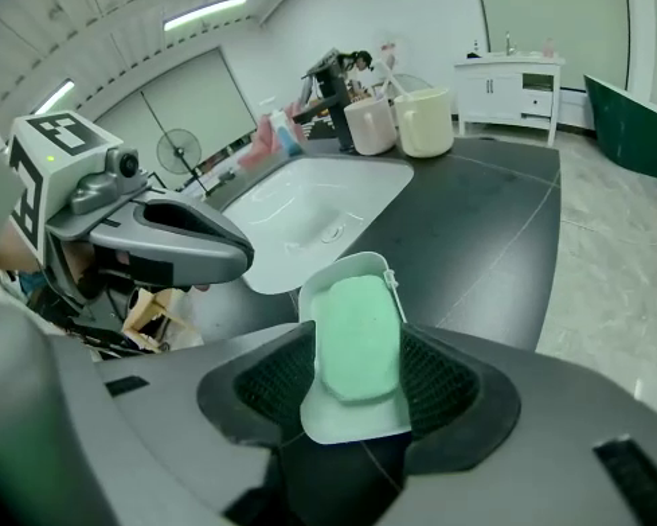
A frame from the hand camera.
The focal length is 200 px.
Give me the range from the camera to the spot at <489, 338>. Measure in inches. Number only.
4.3
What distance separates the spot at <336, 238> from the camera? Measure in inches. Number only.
15.6
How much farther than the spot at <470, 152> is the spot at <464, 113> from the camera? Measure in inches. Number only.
47.0
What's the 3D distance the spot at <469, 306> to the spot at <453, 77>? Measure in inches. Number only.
111.4
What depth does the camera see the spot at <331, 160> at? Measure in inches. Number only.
16.8
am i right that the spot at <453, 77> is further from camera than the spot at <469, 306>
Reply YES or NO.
YES
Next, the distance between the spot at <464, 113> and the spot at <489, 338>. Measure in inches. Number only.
93.5
